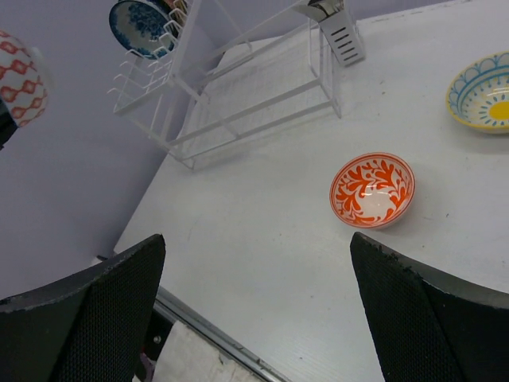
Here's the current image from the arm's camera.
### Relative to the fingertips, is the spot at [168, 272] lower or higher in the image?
Lower.

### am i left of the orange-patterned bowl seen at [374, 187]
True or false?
True.

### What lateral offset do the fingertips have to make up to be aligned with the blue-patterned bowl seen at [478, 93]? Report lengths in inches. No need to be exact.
right 12

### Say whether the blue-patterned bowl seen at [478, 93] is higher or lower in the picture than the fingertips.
Higher.

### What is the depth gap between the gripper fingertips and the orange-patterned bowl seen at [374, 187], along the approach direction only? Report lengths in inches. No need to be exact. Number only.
9

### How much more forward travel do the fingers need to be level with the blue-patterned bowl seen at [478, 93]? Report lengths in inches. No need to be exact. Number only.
12

